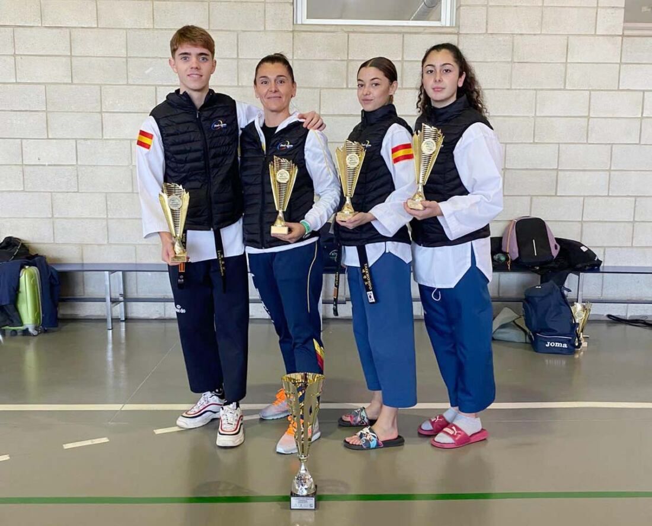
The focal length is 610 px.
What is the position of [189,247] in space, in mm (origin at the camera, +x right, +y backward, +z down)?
(-555, -2459, -63)

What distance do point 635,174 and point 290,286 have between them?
344 centimetres

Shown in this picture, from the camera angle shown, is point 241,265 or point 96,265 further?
point 96,265

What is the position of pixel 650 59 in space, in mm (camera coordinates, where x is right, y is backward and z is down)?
(2404, -4484, -1506)

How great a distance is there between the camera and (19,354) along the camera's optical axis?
373 centimetres

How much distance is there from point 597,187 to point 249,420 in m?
3.35

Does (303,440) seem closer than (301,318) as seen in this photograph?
Yes

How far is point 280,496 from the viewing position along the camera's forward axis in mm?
2051

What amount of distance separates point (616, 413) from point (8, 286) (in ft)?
12.3

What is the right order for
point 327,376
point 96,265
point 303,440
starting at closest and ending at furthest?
point 303,440, point 327,376, point 96,265

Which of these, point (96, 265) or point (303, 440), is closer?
point (303, 440)

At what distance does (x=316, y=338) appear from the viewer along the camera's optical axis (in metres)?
2.44

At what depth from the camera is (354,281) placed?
2424 mm

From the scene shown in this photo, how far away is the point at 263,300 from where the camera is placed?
100 inches

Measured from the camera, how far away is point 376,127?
2.34 metres

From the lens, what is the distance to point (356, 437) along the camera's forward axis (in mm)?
2438

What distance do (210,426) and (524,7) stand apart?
3.68 m

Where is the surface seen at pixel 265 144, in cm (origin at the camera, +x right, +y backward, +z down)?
(-24, -242, -47)

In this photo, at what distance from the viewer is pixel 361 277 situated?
7.77 ft

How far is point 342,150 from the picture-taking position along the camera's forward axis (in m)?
2.25

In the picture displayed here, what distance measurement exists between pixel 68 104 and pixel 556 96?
3.63 meters

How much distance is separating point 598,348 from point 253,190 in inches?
106

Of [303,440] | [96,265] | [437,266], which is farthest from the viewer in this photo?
[96,265]
